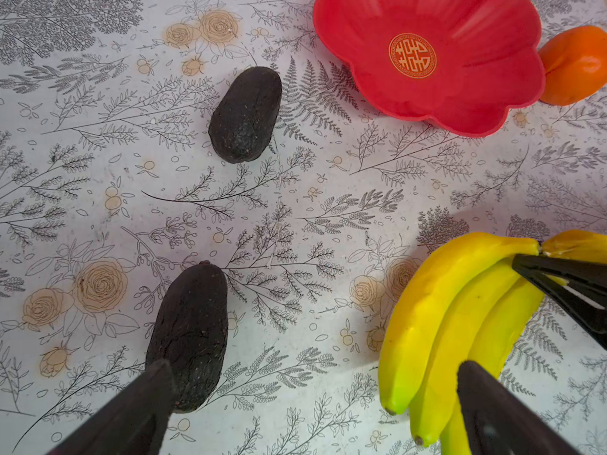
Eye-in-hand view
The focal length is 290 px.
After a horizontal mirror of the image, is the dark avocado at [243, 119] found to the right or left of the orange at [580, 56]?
Right.
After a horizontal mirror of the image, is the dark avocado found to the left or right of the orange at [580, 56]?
Right.
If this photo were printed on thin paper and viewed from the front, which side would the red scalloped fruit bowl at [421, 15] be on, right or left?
Right.
